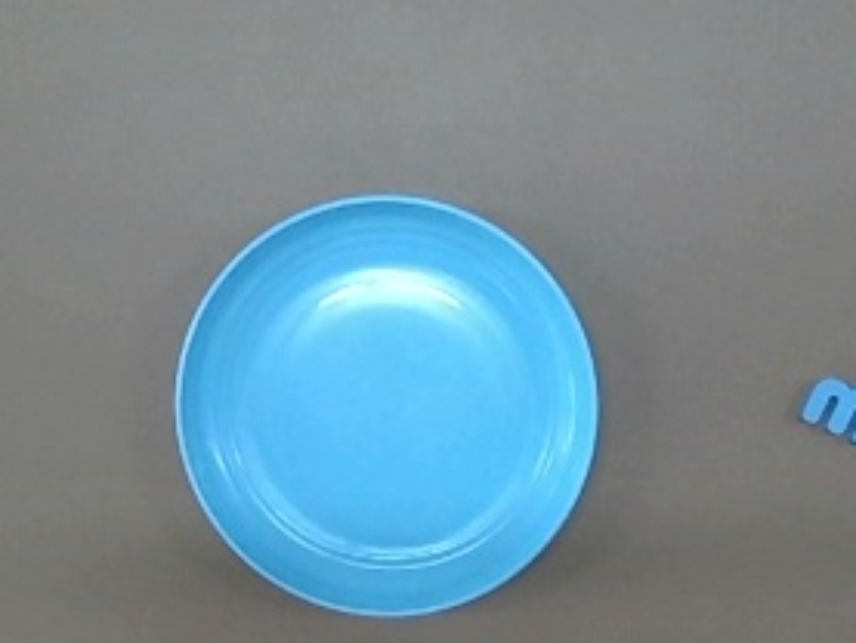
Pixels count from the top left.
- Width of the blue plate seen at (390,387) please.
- 19.5cm
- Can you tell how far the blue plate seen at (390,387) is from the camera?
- 57.5cm
